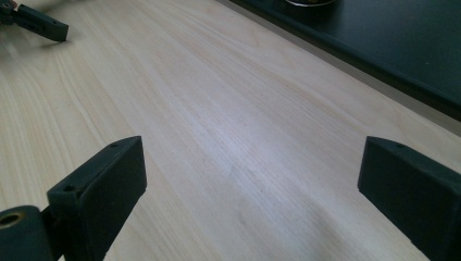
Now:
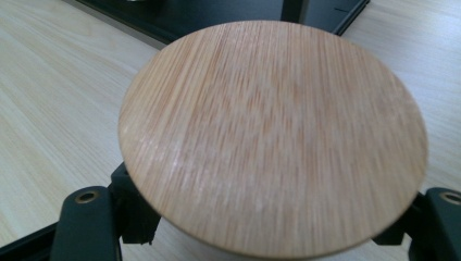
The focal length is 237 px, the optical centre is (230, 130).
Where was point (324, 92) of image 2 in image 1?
out of view
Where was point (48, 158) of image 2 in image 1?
[258, 206]
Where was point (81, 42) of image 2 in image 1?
[250, 55]
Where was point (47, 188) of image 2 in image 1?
[268, 248]
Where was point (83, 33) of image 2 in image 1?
[249, 42]
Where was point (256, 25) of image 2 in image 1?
out of view
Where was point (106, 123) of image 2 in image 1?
[312, 169]
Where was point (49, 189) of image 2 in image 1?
[271, 250]
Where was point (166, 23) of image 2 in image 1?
[356, 40]
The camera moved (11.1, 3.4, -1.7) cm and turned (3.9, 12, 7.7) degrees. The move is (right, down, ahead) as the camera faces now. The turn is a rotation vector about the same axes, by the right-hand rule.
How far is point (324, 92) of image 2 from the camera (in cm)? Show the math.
Match in image 1: out of view, so can't triangulate
Depth ~ 7.6 cm
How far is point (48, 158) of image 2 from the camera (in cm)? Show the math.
Match in image 1: (258, 206)
Lens distortion: small
With the camera's turn undone = (258, 206) rotated by (-3.9, -12, -7.7) degrees = (220, 222)
Parallax in x = 220 - 48 = 172 px
Pixels from centre = 220 - 230 = -10 px
Depth = (focal length * move right - pixels from centre * move ahead) / parallax = (237 * 11.1 - (-10) * (-1.7)) / 172 = (2630.7 - 17) / 172 = 2613.7 / 172 = 15.2 cm
